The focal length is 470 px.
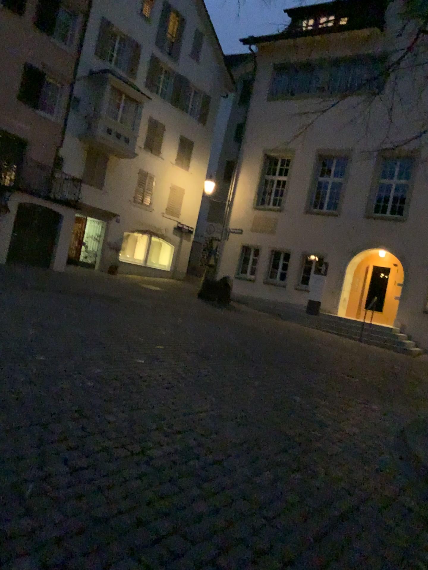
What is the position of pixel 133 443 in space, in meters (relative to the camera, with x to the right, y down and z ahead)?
(-0.54, 1.12, 3.22)

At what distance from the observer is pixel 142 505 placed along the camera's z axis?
2424 mm

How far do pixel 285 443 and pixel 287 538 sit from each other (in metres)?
1.49

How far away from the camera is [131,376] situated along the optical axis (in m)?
4.92

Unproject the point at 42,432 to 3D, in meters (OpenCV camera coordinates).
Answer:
(-1.12, 1.00, 3.09)

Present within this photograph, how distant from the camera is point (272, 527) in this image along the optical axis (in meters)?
2.47

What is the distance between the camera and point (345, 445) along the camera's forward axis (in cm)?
415

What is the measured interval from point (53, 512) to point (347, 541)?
4.94 ft

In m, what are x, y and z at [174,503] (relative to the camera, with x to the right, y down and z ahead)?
(-0.21, 1.19, 2.50)

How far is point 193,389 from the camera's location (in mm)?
4953

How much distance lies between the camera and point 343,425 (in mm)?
4801

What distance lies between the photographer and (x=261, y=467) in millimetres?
3242

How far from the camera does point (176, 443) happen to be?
11.1 feet

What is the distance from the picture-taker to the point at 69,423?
10.9ft
